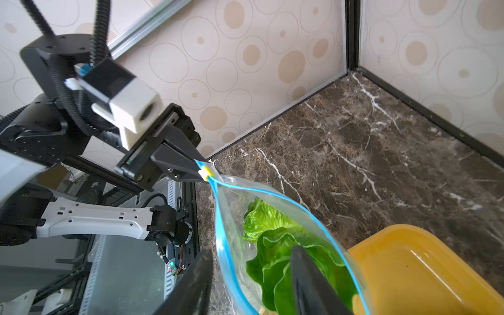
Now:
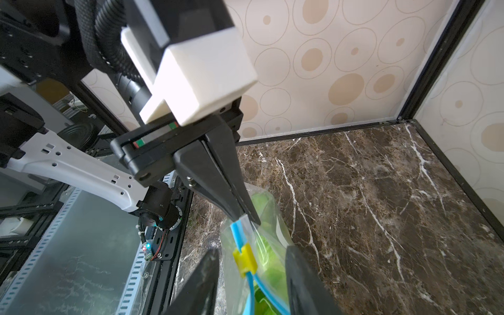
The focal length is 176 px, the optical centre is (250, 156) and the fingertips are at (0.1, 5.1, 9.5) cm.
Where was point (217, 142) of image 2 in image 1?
[174, 140]
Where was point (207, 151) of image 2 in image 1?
[170, 147]
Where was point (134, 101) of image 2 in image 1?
[119, 143]
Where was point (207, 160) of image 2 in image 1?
[172, 152]
